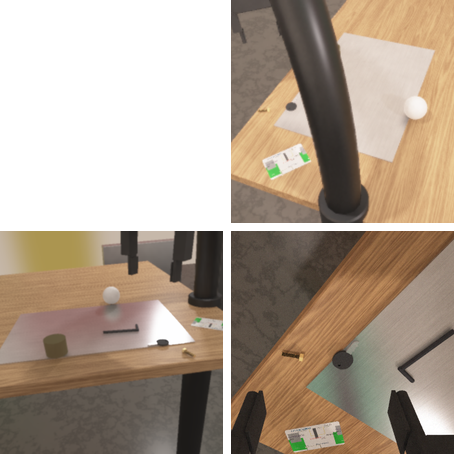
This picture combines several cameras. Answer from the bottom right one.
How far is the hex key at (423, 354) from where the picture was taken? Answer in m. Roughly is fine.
0.30 m.

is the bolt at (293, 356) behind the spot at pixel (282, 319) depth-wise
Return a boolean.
False

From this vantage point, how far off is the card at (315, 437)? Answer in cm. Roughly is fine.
37 cm.

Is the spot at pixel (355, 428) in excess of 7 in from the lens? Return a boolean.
True

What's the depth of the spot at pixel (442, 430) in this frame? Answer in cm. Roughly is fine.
38 cm.

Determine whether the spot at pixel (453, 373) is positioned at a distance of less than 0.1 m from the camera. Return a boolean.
False

